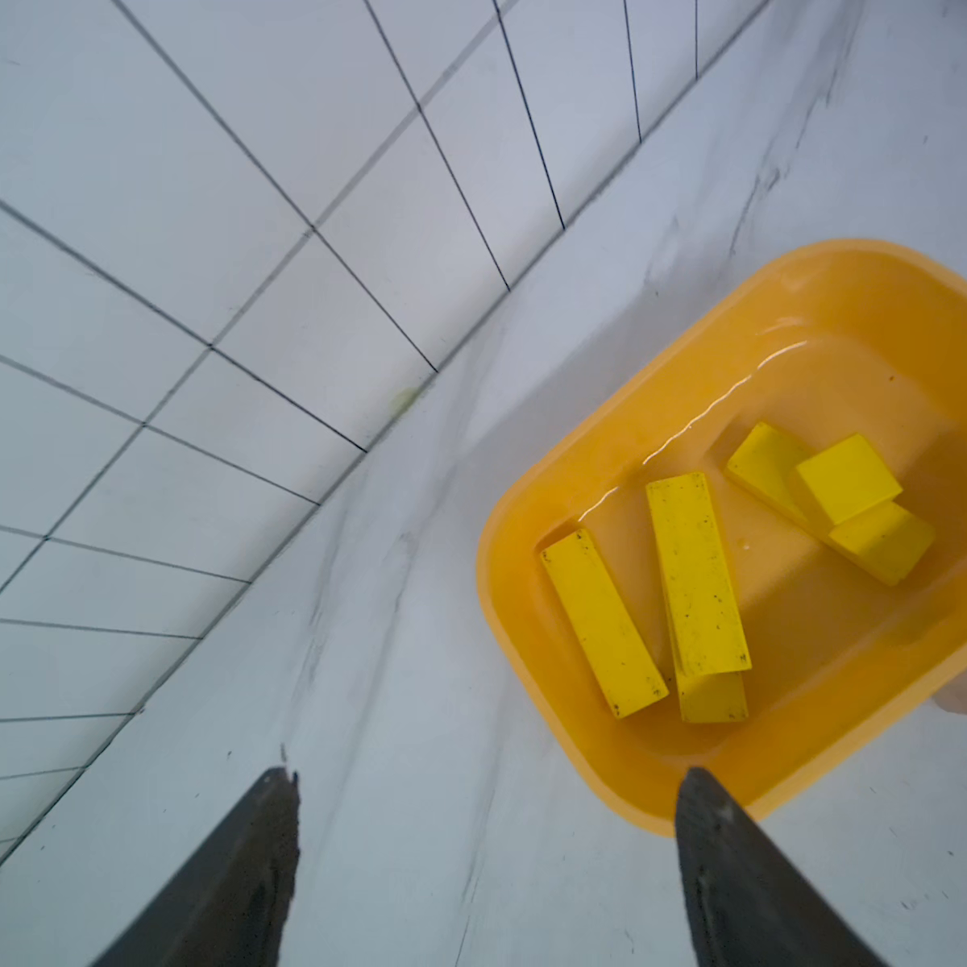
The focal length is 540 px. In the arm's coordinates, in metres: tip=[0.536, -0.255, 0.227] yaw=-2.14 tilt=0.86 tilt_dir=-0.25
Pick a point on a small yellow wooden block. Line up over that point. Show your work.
Small yellow wooden block: pixel (615, 649)
Spot straight below the gripper: (606, 722)
Gap right in the image ≈ 0.007 m
Gap up in the image ≈ 0.032 m
Image right, in the arm's axes = (cos(yaw), sin(yaw)) = (cos(-2.14), sin(-2.14)) = (-0.539, -0.842)
Image up, in the arm's axes = (-sin(yaw), cos(yaw)) = (0.842, -0.539)
Move = gap right * image right + gap up * image up = 0.007 * (-0.539, -0.842) + 0.032 * (0.842, -0.539) = (0.023, -0.023) m
Target = tip + move = (0.536, -0.255) + (0.023, -0.023) = (0.559, -0.278) m
Distance to move = sqrt(0.023^2 + (-0.023)^2) = 0.033 m
Lined up before the move (within 0.02 m)? 0.033 >= 0.02, so no
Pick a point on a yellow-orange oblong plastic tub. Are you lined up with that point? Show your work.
Yellow-orange oblong plastic tub: pixel (857, 340)
Spot straight below the gripper: (606, 722)
Gap right in the image ≈ 0.143 m
Gap up in the image ≈ 0.177 m
Image right, in the arm's axes = (cos(yaw), sin(yaw)) = (cos(-2.14), sin(-2.14)) = (-0.539, -0.842)
Image up, in the arm's axes = (-sin(yaw), cos(yaw)) = (0.842, -0.539)
Move = gap right * image right + gap up * image up = 0.143 * (-0.539, -0.842) + 0.177 * (0.842, -0.539) = (0.072, -0.216) m
Target = tip + move = (0.536, -0.255) + (0.072, -0.216) = (0.608, -0.471) m
Distance to move = sqrt(0.072^2 + (-0.216)^2) = 0.228 m
Lined up (within 0.02 m)? 0.228 >= 0.02, so no
